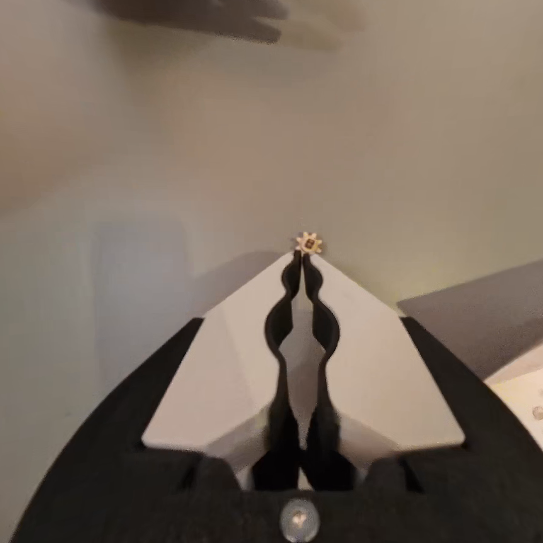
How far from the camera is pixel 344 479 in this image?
0.580 ft

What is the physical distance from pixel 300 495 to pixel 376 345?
0.043m

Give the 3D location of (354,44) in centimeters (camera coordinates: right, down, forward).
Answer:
(4.8, -12.4, 18.8)

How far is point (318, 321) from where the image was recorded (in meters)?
0.106

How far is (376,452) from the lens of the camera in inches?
2.42

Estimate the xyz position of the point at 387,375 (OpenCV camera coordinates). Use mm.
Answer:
(28, 25, 74)

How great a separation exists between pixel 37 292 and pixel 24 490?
0.359 ft

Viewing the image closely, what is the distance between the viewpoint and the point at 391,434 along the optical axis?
6.1 centimetres

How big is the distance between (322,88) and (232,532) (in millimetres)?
200

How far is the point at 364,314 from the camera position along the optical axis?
94 mm

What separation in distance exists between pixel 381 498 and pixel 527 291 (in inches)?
7.19

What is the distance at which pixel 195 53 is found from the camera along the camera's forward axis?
19.4cm

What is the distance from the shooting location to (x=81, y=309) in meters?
0.194

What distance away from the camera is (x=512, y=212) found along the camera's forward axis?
177mm

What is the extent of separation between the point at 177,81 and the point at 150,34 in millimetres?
28

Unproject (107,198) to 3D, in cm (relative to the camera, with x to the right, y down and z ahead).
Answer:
(-8.6, -3.8, 19.5)

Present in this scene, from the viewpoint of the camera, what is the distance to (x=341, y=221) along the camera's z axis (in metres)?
0.185
